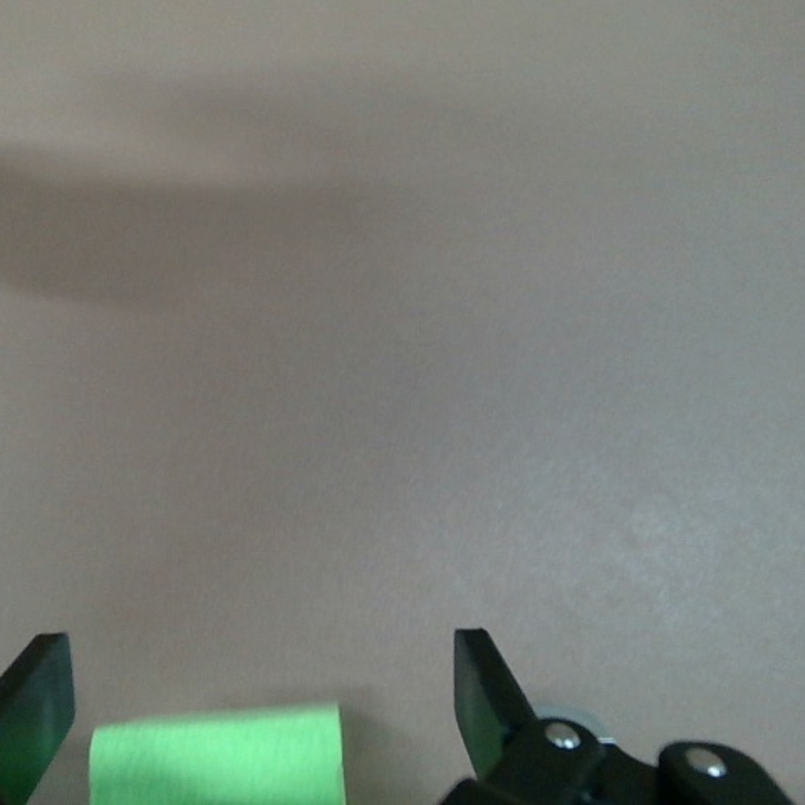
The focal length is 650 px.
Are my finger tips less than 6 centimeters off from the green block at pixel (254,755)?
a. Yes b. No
a. Yes

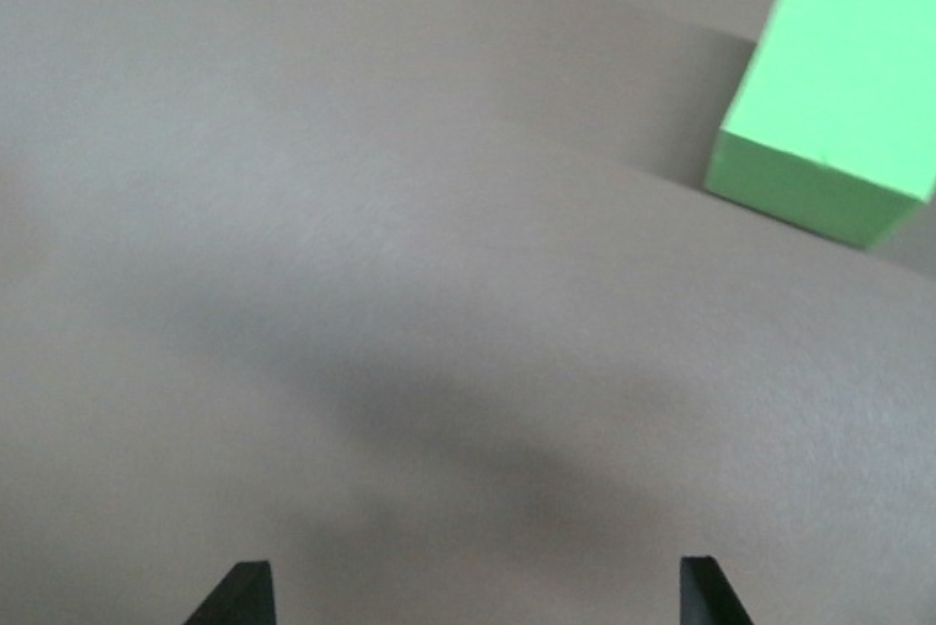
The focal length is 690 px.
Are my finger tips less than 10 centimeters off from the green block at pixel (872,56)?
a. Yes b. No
b. No

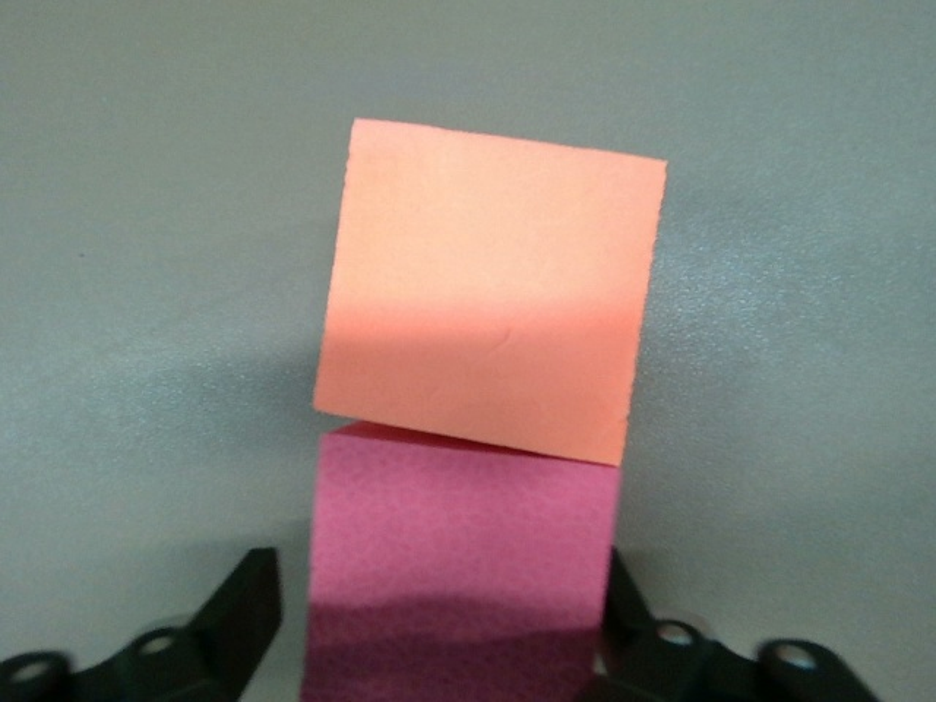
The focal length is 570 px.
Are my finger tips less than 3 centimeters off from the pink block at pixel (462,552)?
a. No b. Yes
a. No

